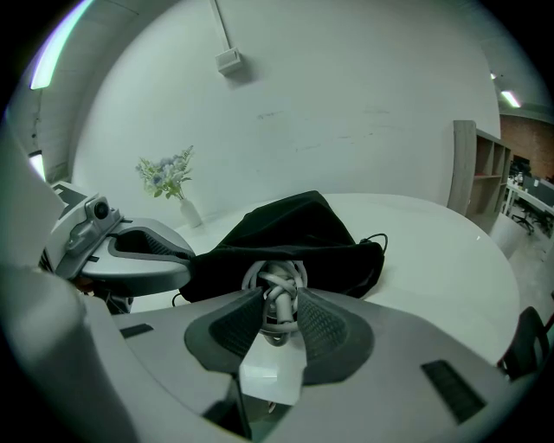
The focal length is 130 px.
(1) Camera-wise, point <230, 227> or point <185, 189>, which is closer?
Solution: Point <230, 227>.
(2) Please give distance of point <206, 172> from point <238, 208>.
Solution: 214 millimetres.
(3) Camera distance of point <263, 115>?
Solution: 392 millimetres.
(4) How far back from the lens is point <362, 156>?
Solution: 422 millimetres.
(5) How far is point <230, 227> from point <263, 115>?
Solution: 410 millimetres.
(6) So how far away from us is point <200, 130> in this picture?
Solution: 420 millimetres.
